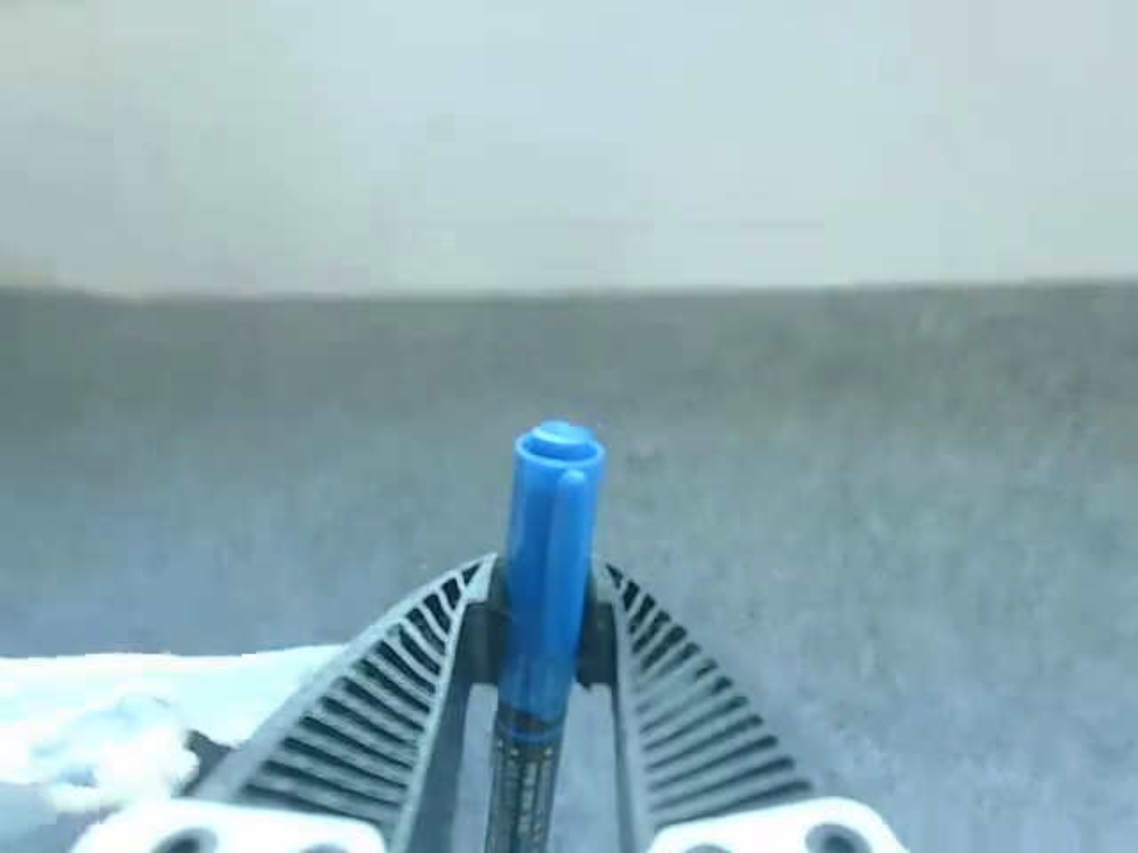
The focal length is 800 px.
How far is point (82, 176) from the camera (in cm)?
56.6
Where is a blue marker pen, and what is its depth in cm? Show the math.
Pixel: (559, 461)
Edge pixels: (507, 635), (578, 641)
Span in pixels = √((578 - 507)² + (641 - 635)²) = 71 px
Actual span ≈ 1.1 cm
Distance from the camera = focal length × actual span / span in pixels = 800 × 1.1 / 71 = 12.4 cm
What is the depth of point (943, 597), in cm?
31.3
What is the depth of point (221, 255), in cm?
57.1
